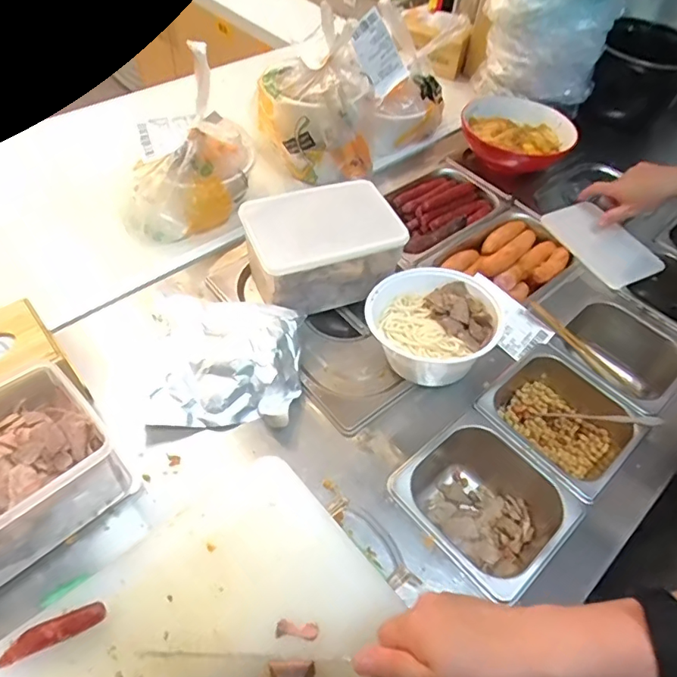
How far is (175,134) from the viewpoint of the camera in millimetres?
772

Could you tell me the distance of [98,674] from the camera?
1.424ft

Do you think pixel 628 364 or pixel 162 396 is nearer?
pixel 162 396

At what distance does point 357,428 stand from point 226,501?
0.175 m

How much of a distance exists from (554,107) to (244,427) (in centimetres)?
83.9

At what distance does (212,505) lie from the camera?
53.2 centimetres

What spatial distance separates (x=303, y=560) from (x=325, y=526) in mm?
39

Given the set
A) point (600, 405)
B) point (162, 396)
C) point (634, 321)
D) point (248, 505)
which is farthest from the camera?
point (634, 321)

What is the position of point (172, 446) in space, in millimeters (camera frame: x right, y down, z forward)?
(-188, 122, 587)

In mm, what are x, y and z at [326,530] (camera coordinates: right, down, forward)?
(-13, 192, 519)

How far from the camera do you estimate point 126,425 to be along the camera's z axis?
59.2 cm

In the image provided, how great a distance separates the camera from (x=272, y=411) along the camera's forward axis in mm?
609

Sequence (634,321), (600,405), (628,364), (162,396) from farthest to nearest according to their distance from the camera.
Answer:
(628,364) → (634,321) → (600,405) → (162,396)

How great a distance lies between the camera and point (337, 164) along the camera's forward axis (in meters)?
0.852

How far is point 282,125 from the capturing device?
0.819 metres

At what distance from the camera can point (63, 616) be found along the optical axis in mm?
440

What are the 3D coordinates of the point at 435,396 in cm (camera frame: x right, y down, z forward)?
(12.7, 7.5, 67.5)

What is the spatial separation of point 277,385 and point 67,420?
0.732 feet

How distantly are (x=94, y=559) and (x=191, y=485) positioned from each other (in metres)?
0.114

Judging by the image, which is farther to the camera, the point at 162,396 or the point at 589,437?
the point at 589,437

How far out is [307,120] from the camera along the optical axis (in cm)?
79.9

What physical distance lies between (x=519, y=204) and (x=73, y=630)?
33.99 inches

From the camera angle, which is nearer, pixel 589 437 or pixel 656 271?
pixel 589 437
